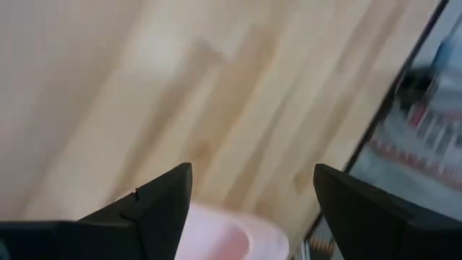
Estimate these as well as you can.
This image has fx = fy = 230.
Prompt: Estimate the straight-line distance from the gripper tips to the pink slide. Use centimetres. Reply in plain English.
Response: The gap between the jaw tips and the pink slide is about 19.9 cm.

